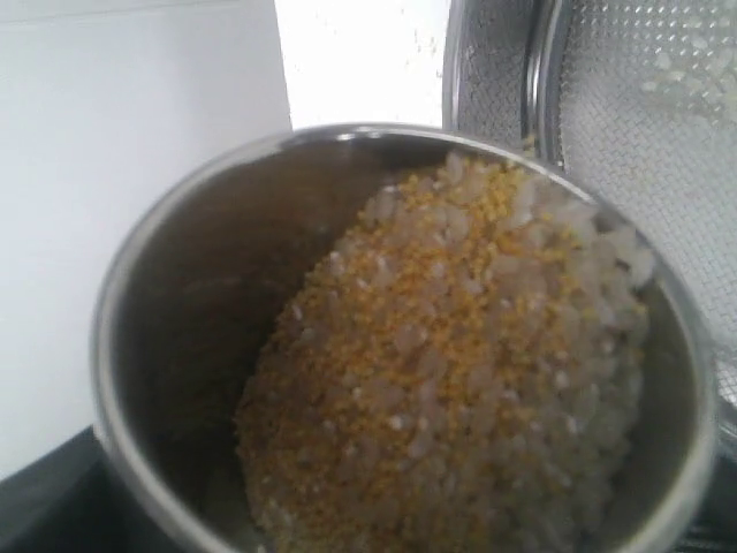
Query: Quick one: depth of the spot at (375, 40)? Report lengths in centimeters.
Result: The depth is 28.9 cm.
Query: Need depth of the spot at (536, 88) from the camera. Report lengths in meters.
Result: 0.195 m, roughly.
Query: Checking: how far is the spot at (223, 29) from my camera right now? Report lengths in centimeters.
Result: Close to 74.0 cm.
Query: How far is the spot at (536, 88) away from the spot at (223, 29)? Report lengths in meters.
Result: Around 0.640 m.
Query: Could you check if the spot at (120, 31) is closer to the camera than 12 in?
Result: No.
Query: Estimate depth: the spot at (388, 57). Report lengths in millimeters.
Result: That's 284 mm.
